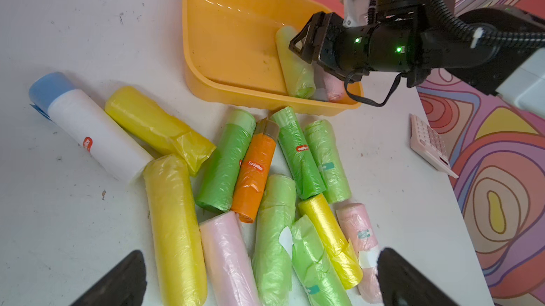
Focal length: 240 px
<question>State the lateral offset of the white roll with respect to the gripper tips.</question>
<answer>Left 186 mm.</answer>
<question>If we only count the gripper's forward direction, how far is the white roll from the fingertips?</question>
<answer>173 mm.</answer>
